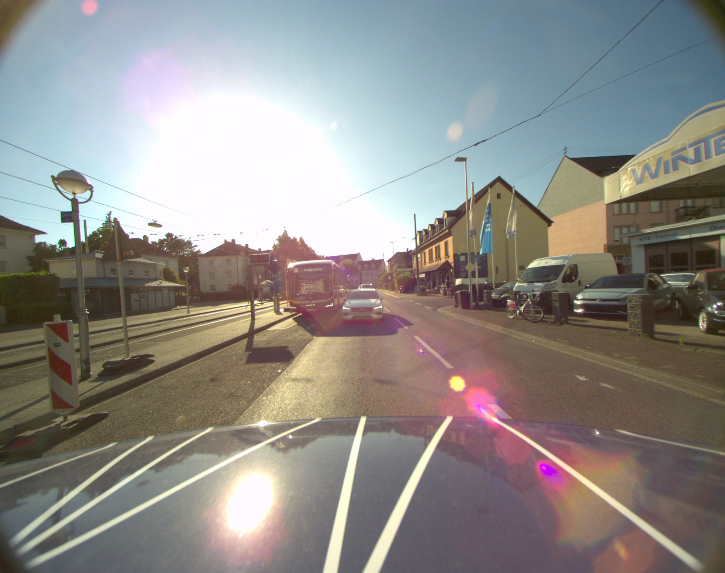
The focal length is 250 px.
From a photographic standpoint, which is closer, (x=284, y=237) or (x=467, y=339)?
(x=467, y=339)

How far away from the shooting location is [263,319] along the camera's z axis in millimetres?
13983

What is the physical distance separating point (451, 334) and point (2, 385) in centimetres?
1104

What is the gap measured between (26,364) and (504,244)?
34.1 m

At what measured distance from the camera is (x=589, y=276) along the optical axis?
1094 cm

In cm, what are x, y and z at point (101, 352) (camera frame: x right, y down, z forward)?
(-834, 202, 810)

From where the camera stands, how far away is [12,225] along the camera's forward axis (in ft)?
97.6

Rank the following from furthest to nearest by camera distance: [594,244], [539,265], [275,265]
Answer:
1. [275,265]
2. [594,244]
3. [539,265]

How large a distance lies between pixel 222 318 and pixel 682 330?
1960 centimetres

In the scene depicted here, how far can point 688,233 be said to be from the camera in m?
13.9

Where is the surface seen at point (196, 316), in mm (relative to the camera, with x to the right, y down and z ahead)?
(-12627, 2046, 19217)

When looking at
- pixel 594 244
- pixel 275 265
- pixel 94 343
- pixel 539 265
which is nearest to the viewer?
pixel 94 343

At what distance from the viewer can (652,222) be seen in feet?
95.7

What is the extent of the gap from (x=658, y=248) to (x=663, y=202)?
12.4 metres

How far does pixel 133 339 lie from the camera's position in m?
9.70

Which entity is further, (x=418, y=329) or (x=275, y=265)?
(x=275, y=265)

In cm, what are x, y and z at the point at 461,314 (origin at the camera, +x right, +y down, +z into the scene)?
(489, 126, 1278)

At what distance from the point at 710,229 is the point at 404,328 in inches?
672

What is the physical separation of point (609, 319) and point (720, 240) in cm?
1055

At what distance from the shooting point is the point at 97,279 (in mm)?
23800

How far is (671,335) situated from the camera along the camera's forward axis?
21.1ft

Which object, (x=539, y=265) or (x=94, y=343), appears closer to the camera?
(x=94, y=343)

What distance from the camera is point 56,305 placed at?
62.7 feet
